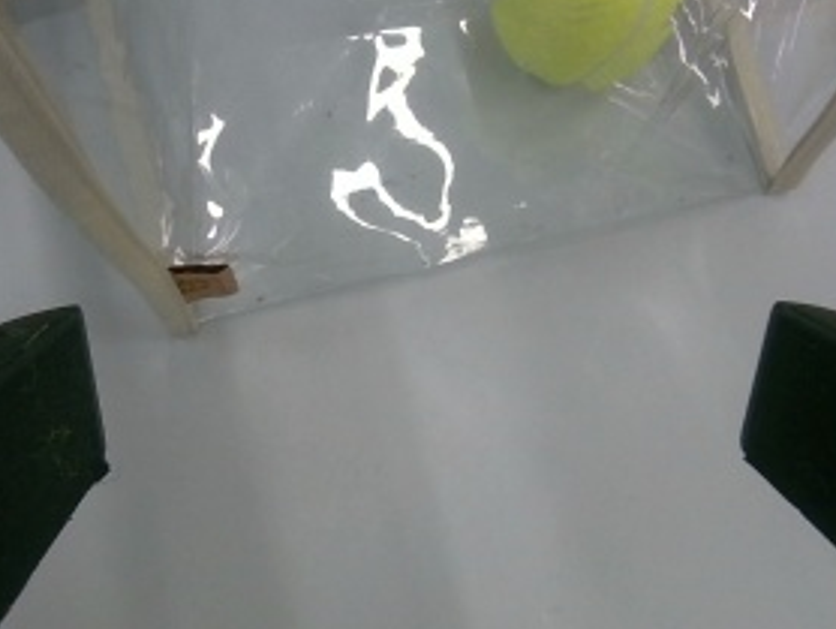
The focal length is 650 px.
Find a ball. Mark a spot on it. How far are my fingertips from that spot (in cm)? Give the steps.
Where the fingertips would meet: pixel (426, 390), depth ≈ 11.2 cm
Ball: pixel (590, 22), depth ≈ 23.3 cm
Forward = object depth - fingertip depth = 23.3 - 11.2 = 12.1 cm
Right of the fingertips ≈ 6.9 cm
Down from the fingertips ≈ -12.3 cm
Total distance = sqrt(forward^2 + right^2 + down^2) = sqrt(12.1^2 + 6.9^2 + (-12.3)^2) = 18.6 cm
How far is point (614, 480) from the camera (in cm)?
24.1
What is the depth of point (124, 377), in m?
0.240
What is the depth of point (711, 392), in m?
0.247
